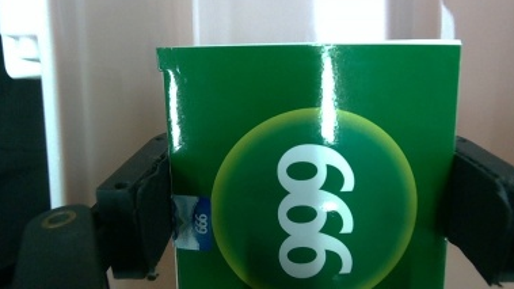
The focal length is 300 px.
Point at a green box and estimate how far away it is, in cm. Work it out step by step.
Location: (312, 125)
Endpoints: (171, 165), (449, 165)
Size in the image = 449 - 171 = 278 px
Real size ≈ 7.0 cm
Depth = focal length * real size / size in the image = 300 * 7.0 / 278 = 7.6 cm
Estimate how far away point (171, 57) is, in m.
0.071
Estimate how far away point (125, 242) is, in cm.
6.2
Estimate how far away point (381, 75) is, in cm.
6.9
